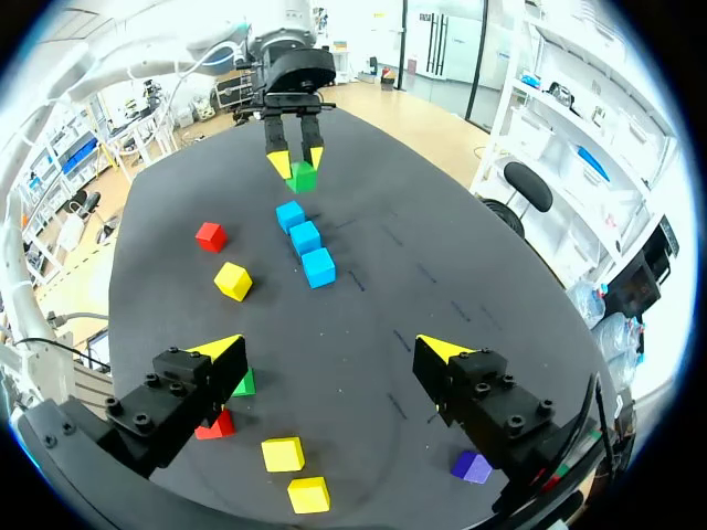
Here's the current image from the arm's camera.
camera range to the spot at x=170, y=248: 0.31 m
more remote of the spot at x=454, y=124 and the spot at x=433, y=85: The spot at x=433, y=85
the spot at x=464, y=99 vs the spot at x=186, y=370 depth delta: 2.60 m
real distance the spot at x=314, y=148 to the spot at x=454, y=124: 3.26 m
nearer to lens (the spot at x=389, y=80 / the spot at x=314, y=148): The spot at x=314, y=148
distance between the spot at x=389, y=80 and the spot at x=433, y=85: 0.85 m
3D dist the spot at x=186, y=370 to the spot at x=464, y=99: 4.15 m
